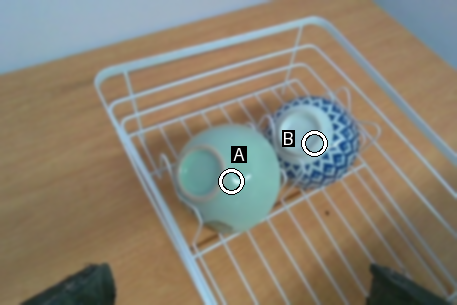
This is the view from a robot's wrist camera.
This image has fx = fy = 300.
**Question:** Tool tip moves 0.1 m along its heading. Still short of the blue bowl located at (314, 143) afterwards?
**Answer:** yep

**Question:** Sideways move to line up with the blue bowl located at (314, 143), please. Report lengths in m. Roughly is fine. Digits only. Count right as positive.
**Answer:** 0.08

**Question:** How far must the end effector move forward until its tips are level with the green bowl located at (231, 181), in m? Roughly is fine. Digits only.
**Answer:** 0.17

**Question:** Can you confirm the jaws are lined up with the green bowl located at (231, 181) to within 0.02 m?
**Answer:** nope

